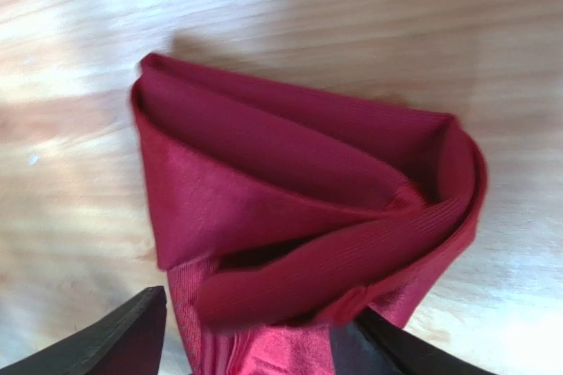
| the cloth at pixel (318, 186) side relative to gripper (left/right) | Right |
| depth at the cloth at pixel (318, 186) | 11.5 centimeters |
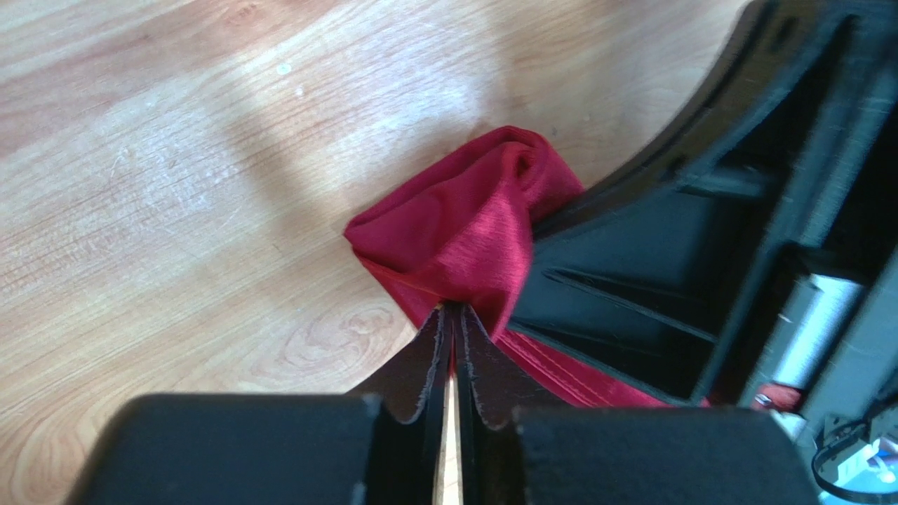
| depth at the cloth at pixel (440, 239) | 13.6 centimeters |
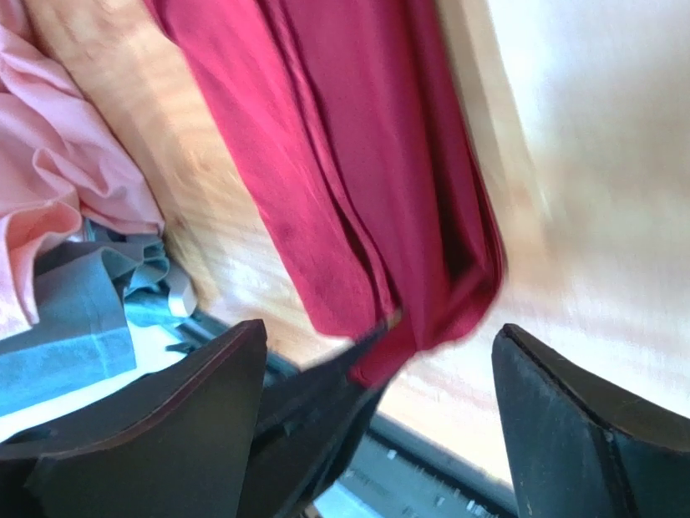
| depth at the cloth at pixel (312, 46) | 19.3 centimeters |
